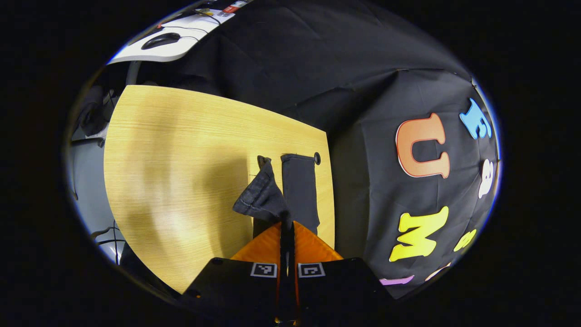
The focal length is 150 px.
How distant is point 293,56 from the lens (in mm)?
476

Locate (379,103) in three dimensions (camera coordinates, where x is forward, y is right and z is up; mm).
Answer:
(517, 416, 324)

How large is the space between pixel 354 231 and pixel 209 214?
645mm

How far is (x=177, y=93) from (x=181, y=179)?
0.178m

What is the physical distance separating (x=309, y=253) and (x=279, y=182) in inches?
11.63

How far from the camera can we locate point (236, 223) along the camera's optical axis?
10.23 inches

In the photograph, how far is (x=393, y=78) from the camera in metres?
0.438

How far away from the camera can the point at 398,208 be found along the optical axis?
47.8 centimetres

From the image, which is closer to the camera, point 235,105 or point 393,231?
point 235,105

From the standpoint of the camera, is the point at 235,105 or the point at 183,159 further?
the point at 235,105

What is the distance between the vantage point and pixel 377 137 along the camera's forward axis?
0.540m

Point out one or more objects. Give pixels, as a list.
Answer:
- cuff [262, 197]

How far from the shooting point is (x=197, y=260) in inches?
6.63

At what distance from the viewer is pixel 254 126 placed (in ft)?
1.083

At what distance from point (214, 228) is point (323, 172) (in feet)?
1.567

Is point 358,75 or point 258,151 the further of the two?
point 358,75

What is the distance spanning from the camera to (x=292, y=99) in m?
0.709

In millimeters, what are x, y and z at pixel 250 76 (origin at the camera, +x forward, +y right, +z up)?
(586, -198, 512)
